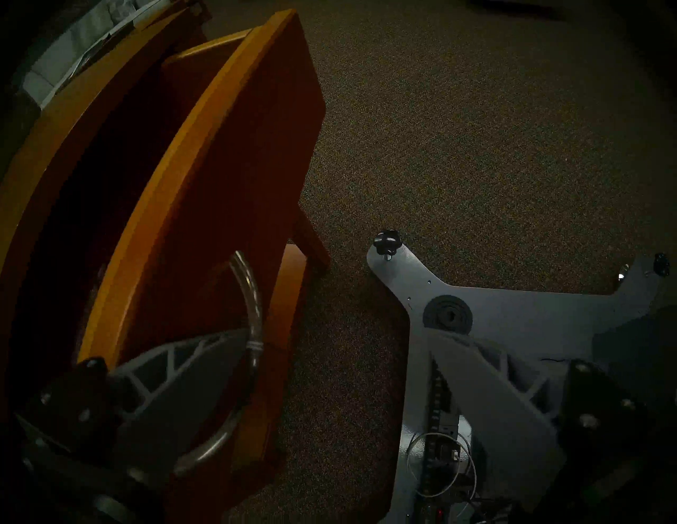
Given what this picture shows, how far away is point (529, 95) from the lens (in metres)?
0.81

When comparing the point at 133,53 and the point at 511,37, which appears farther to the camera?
the point at 511,37

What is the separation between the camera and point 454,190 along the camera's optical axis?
0.73 metres

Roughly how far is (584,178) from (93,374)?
41.71 inches

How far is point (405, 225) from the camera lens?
72.1 centimetres

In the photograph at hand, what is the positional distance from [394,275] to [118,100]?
0.54 meters

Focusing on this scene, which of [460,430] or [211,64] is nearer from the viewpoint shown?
[211,64]

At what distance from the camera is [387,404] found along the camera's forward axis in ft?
1.84

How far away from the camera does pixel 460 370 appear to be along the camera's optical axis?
8.3 cm

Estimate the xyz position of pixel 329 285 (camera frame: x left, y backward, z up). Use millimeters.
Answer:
(20, -698, -60)

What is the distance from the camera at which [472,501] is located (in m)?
0.35

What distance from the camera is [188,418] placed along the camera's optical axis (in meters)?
0.07

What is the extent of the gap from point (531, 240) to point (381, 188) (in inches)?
17.37

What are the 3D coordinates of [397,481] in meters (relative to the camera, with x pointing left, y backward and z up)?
(-0.111, -0.422, -0.407)

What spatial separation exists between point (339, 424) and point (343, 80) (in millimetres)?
1261

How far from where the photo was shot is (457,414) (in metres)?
0.41

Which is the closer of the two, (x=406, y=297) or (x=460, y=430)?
(x=460, y=430)

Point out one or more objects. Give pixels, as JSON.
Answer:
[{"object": "silver bail handle", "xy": [254, 303]}]
